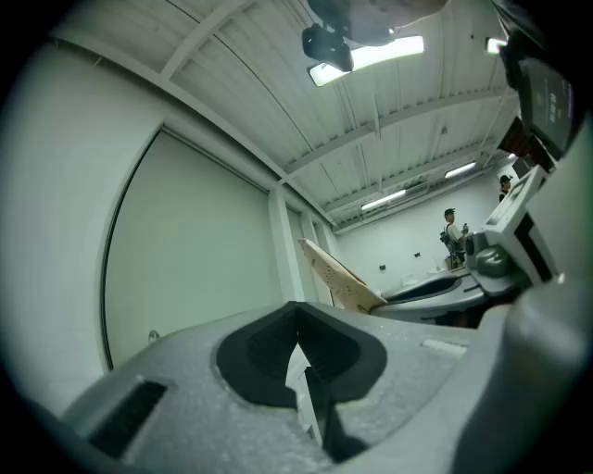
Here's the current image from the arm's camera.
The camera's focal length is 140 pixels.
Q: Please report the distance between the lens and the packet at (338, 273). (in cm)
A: Close to 15.6 centimeters.
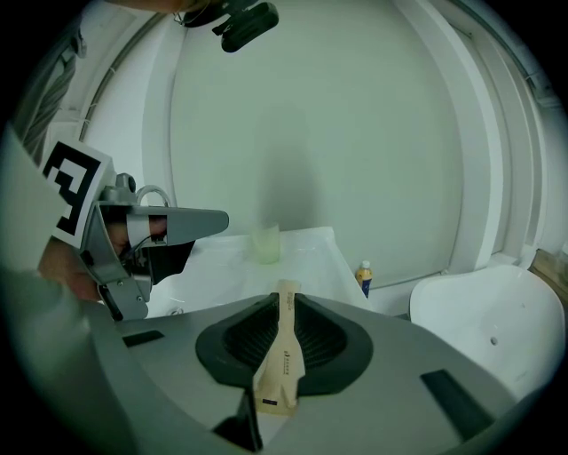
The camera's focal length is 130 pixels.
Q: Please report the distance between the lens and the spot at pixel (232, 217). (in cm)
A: Close to 56.3 centimeters.
